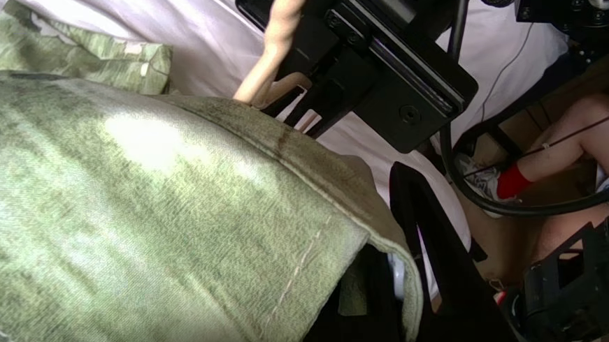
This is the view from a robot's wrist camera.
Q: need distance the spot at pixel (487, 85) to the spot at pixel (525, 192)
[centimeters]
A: approximately 49.6 cm
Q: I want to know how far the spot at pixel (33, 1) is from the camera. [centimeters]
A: approximately 46.9 cm
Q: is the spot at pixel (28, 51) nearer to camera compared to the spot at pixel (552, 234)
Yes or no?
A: yes
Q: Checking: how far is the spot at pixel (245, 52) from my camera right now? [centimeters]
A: approximately 57.2 cm
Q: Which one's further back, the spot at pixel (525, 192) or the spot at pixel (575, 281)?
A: the spot at pixel (525, 192)
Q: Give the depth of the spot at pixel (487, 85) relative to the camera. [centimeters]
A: approximately 110.8 cm
